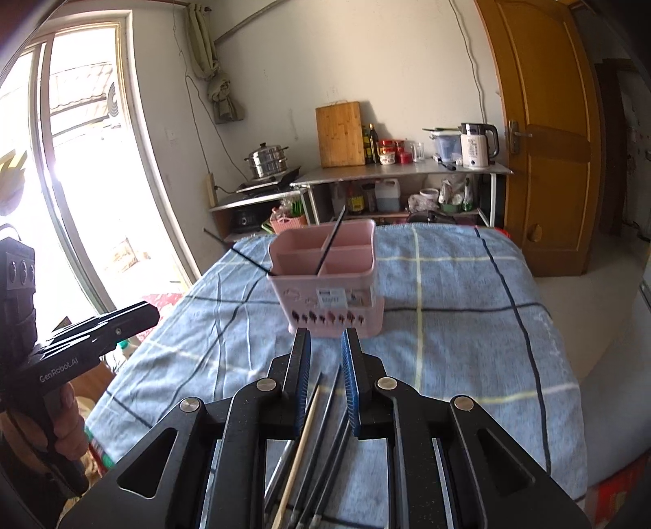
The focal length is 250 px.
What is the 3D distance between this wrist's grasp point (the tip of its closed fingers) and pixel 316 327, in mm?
247

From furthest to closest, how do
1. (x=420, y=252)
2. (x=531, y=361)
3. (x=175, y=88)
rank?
(x=175, y=88), (x=420, y=252), (x=531, y=361)

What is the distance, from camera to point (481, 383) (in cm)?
23.5

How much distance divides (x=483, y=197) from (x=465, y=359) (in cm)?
142.1

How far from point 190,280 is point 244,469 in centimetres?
176.0

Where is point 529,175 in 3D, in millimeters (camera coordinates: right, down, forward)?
(1129, -537, 948)

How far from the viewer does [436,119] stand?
49.25 inches

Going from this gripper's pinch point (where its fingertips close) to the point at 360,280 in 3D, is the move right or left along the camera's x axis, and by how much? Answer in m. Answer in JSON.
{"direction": "right", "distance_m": 0.043}

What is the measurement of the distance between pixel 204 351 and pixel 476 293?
0.473 meters

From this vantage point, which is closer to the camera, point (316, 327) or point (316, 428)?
point (316, 428)

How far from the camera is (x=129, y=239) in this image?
3.128 m

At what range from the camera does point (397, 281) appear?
44.1cm

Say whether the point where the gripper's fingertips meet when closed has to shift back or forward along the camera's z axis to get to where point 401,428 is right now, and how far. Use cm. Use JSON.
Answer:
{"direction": "back", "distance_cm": 7.2}

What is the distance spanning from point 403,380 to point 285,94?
185.4cm

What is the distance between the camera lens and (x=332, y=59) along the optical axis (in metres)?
1.209

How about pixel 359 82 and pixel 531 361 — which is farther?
pixel 359 82

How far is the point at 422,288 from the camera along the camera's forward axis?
407 mm

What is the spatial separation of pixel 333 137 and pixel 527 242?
1.422m

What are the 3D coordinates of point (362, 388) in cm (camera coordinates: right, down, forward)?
(1.3, 3.8, 7.7)

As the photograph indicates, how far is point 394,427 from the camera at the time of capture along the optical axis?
0.060 metres

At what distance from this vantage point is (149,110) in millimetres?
981

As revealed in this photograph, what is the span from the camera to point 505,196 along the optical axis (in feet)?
3.576

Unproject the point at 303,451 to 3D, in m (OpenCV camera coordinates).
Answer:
(-0.023, 0.194, 0.224)

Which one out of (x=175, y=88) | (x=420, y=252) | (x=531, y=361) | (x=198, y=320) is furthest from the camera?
(x=175, y=88)

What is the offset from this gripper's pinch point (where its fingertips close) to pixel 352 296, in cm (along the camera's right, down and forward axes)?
(3.5, -0.7, 19.1)

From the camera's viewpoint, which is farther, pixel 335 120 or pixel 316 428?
pixel 335 120

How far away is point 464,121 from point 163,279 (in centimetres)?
306.2
